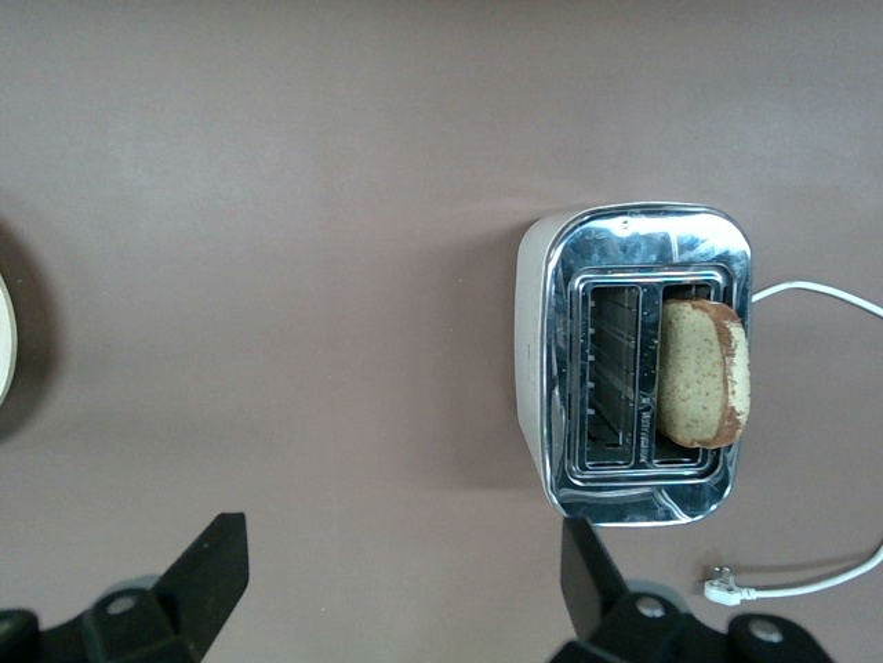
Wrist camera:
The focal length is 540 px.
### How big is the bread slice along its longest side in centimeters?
~10.1 cm

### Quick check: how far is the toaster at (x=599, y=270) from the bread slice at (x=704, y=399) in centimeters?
~11.5 cm

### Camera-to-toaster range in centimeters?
~37.6 cm

